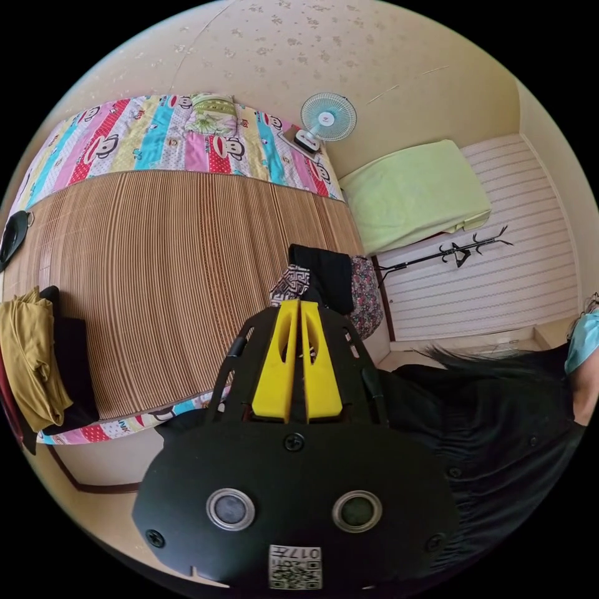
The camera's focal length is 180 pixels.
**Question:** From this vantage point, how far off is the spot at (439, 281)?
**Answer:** 206.1 centimeters, roughly.

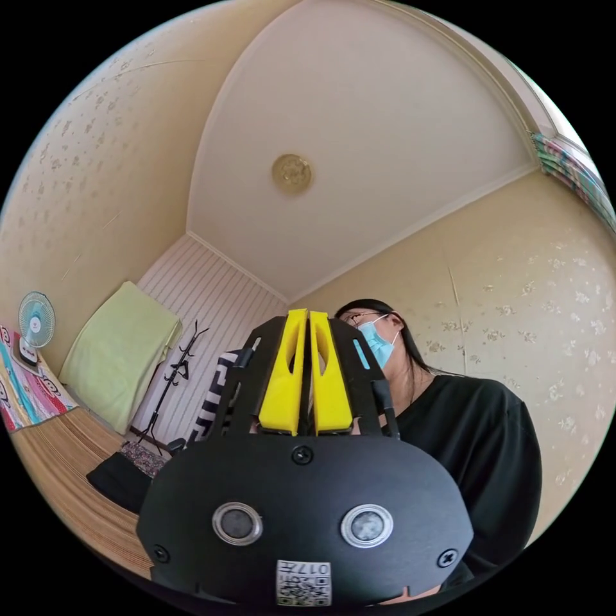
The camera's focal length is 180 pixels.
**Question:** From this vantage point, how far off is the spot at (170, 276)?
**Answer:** 251.6 centimeters, roughly.

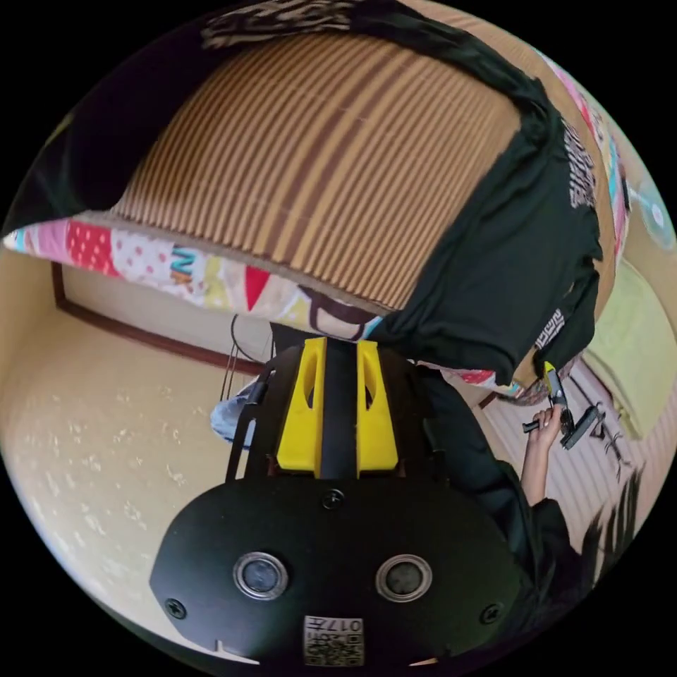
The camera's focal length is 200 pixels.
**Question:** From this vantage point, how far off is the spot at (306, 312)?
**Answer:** 25.8 centimeters, roughly.

